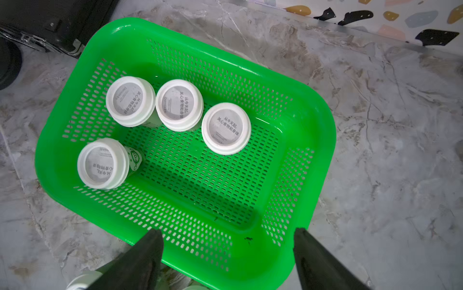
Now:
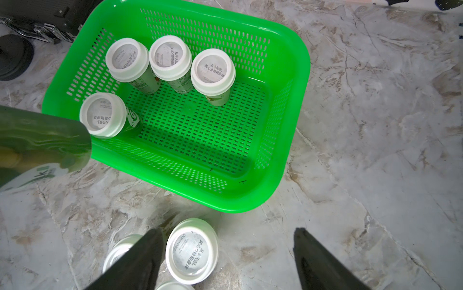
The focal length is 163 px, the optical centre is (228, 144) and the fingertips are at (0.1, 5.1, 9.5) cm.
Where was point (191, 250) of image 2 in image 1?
out of view
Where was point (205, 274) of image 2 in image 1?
out of view
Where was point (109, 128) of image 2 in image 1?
[110, 181]
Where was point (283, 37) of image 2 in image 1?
[310, 101]
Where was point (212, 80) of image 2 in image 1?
[225, 137]
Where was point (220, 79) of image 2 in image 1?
[234, 139]
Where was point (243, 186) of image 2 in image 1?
[250, 251]
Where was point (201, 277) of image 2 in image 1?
out of view
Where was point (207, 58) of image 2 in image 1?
[221, 111]
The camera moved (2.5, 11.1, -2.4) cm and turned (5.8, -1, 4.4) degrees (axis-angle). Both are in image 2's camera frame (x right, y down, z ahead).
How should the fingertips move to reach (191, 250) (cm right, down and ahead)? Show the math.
In image 1: out of view, so can't triangulate
Depth by eye ≈ 22.0 cm
Right of the camera ≈ -5.0 cm
Down from the camera ≈ 13.4 cm
From the fingertips = (right, down, depth) - fingertips = (-5.0, 13.4, 22.0) - (0.1, 5.1, 9.5) = (-5.1, 8.3, 12.5) cm
Between the fingers? no
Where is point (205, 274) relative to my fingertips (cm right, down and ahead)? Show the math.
In image 1: out of view, so can't triangulate
Depth by eye ≈ 20.4 cm
Right of the camera ≈ -2.8 cm
Down from the camera ≈ 15.3 cm
From the fingertips = (right, down, depth) - fingertips = (-2.8, 15.3, 20.4) - (0.1, 5.1, 9.5) = (-2.9, 10.2, 10.9) cm
Between the fingers? no
